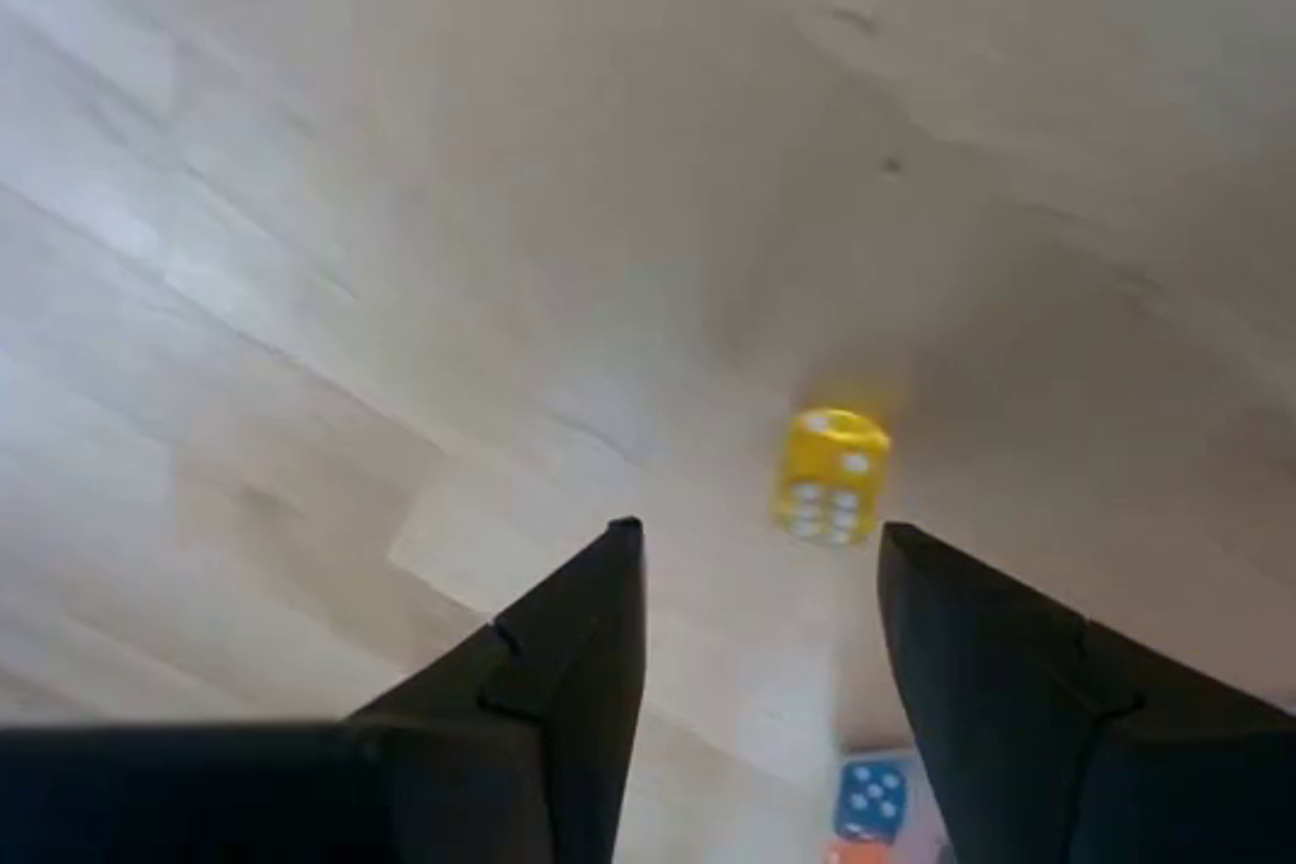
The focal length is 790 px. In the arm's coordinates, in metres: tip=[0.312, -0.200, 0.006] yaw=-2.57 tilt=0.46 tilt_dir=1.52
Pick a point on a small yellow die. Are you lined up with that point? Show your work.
Small yellow die: at (831, 476)
Spot straight below the gripper: (791, 499)
Gap right in the image ≈ 0.005 m
Gap up in the image ≈ 0.005 m
Image right, in the arm's axes = (cos(yaw), sin(yaw)) = (cos(-2.57), sin(-2.57)) = (-0.841, -0.541)
Image up, in the arm's axes = (-sin(yaw), cos(yaw)) = (0.541, -0.841)
Move = gap right × image right + gap up × image up = 0.005 × (-0.841, -0.541) + 0.005 × (0.541, -0.841) = (-0.001, -0.007) m
New position = tip + move = (0.312, -0.200) + (-0.001, -0.007) = (0.311, -0.207) m
Distance to move = √((-0.001)² + (-0.007)²) = 0.007 m
Lined up (within 0.02 m)? 0.007 < 0.02, so yes
